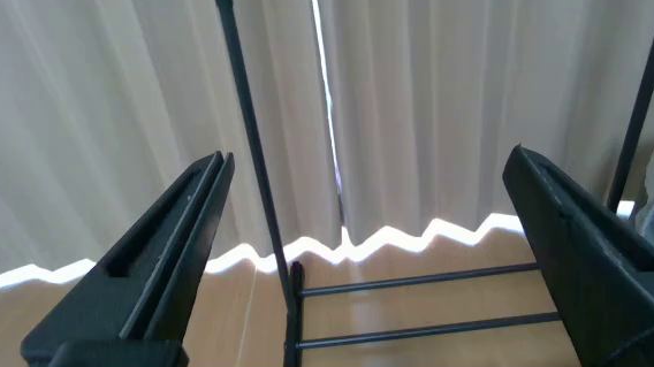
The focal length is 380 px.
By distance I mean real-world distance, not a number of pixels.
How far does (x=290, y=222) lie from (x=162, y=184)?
38.0cm

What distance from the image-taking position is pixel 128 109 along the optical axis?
0.966m

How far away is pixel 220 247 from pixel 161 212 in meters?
1.083

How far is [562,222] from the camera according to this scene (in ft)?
0.488

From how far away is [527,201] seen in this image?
17.5cm

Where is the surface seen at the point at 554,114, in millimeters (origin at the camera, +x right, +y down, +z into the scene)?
(572, -175, 932)

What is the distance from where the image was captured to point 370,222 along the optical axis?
44.35 inches

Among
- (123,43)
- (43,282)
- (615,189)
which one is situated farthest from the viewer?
(43,282)

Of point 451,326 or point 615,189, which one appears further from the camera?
point 451,326

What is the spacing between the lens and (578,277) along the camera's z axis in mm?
138

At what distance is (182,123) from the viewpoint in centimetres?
96.5

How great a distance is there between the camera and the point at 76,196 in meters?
1.088

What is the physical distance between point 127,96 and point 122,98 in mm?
13

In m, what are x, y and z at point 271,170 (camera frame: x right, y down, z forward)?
(-0.154, -0.036, 1.032)

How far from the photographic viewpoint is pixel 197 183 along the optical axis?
0.565 ft

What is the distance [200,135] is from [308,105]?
11.53 inches

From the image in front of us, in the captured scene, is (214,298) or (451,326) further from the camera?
(214,298)

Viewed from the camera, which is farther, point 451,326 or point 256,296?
point 256,296

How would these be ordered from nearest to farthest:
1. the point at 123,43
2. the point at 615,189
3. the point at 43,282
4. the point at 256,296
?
the point at 615,189
the point at 123,43
the point at 256,296
the point at 43,282

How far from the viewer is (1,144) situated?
1.003 meters

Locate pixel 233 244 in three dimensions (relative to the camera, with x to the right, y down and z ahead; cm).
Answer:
(-29.4, 18.8, 118.8)

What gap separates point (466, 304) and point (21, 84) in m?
1.207

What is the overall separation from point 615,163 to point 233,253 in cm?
113.8
